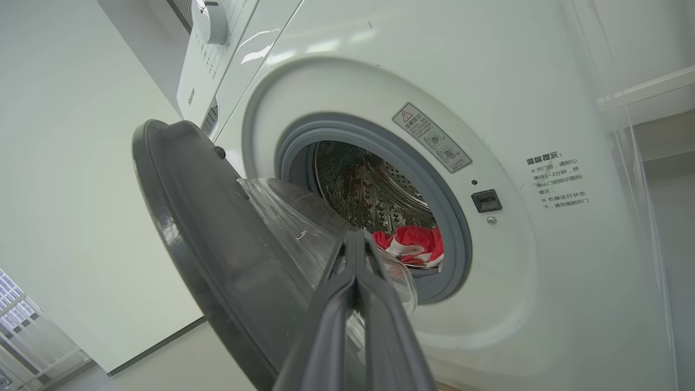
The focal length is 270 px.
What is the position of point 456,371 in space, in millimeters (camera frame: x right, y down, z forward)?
(184, 296, 434)

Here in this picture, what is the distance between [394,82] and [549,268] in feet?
0.692

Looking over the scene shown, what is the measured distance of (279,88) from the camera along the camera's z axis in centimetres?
32.5

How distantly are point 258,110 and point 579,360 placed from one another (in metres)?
0.466

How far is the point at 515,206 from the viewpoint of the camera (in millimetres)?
230

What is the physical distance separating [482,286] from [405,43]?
0.275 metres

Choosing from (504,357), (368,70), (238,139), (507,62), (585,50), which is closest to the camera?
(585,50)

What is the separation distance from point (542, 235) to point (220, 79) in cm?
40.4

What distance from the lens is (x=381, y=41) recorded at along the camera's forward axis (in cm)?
20.7

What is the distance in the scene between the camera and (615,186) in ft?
0.530

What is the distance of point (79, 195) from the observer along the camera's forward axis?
1122mm

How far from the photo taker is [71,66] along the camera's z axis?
1.017 m

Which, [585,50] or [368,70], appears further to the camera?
[368,70]

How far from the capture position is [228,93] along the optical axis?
361mm

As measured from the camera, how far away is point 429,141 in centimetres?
24.9

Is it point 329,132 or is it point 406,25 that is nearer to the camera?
point 406,25

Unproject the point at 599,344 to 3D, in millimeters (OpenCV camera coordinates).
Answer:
(230, 137, 229)

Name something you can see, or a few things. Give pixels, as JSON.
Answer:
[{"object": "steel perforated drum", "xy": [369, 189]}]
